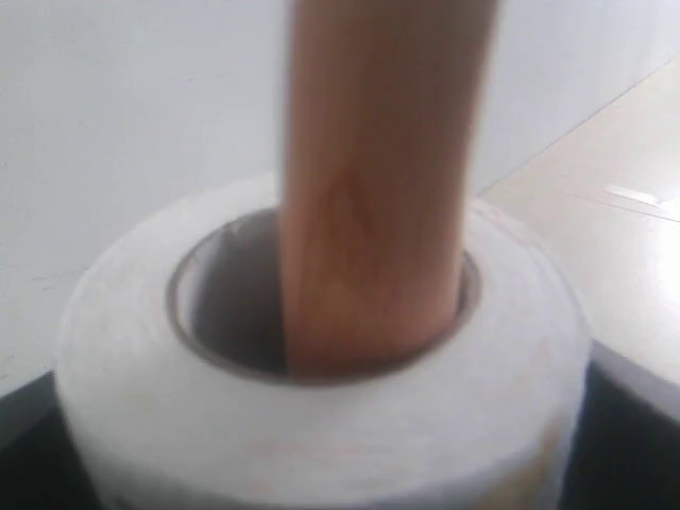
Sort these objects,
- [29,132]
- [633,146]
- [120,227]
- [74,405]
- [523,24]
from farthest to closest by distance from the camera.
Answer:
[633,146], [523,24], [120,227], [29,132], [74,405]

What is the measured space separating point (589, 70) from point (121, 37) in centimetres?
83.3

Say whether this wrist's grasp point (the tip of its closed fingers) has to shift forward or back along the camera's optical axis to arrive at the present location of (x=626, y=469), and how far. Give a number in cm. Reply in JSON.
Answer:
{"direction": "back", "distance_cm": 4.8}

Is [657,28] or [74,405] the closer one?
[74,405]

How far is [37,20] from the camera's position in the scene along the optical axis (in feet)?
0.826

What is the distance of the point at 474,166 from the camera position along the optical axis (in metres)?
0.668

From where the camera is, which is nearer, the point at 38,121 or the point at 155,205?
the point at 38,121

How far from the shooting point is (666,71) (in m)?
1.305

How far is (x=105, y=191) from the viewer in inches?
12.06

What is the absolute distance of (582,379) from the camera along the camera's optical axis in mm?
87

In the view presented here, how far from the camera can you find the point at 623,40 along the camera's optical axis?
0.988 metres

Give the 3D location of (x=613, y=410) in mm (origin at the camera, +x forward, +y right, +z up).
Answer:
(77, 40, -26)

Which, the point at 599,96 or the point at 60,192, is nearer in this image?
the point at 60,192

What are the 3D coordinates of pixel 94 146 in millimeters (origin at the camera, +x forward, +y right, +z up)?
(293, -136, 47)

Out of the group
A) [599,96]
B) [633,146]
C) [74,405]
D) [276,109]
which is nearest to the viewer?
[74,405]

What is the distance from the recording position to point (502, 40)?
2.061ft

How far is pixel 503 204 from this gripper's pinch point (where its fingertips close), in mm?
616

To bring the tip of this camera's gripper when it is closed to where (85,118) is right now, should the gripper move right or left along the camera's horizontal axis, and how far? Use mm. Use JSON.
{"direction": "left", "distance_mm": 138}

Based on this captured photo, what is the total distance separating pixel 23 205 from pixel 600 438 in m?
0.286

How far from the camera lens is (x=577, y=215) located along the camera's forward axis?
2.159ft

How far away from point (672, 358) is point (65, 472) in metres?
0.481

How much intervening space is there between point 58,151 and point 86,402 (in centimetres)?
24.1

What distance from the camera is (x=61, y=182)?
0.286 metres

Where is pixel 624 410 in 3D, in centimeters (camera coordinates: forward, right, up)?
(7.6, 4.1, -2.6)

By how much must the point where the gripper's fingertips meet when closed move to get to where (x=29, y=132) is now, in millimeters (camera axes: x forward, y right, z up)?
(145, -156, 82)

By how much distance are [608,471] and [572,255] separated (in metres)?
0.545

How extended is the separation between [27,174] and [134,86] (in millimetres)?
75
